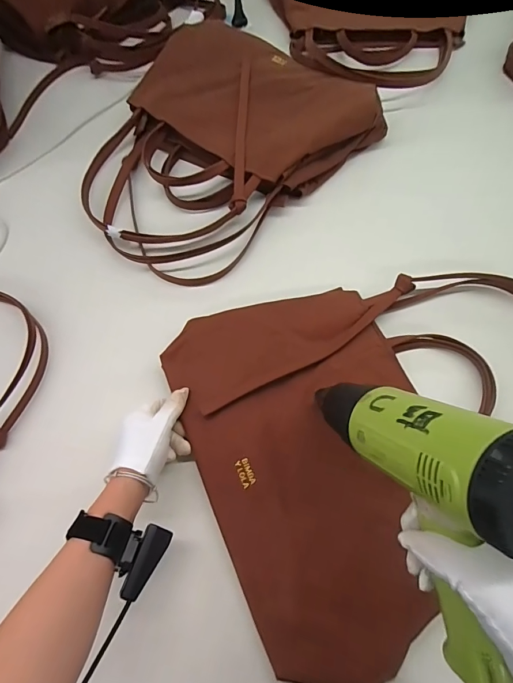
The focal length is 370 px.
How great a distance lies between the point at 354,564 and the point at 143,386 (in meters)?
0.43

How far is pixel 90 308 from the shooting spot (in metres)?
0.60

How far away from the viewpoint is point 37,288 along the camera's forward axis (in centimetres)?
56.1

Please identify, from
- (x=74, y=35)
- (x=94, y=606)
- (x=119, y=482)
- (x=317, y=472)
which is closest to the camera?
(x=94, y=606)

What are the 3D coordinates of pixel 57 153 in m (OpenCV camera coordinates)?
(-0.370, -0.351, 0.697)

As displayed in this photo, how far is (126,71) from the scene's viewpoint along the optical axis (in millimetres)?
821

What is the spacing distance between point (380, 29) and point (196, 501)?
3.057ft

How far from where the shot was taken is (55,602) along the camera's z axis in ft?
1.01

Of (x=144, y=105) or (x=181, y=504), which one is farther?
(x=144, y=105)

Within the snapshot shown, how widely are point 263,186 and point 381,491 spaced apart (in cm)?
48.9

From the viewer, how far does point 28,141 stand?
0.72 m

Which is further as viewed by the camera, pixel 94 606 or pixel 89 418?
pixel 89 418

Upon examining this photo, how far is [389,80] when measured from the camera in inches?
28.91

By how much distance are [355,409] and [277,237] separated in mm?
382

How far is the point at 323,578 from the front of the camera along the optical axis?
391mm

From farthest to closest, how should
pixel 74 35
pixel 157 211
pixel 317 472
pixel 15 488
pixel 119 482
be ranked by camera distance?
1. pixel 74 35
2. pixel 157 211
3. pixel 15 488
4. pixel 317 472
5. pixel 119 482

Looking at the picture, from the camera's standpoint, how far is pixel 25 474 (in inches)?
20.15

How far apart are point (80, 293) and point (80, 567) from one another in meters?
0.39

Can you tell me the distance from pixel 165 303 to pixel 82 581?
441 millimetres

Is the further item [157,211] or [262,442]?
[157,211]

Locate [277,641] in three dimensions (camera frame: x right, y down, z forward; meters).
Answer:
(0.021, 0.301, 0.375)

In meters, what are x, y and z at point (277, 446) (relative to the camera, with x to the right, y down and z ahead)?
(0.025, 0.127, 0.453)

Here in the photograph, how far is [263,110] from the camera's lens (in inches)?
26.26
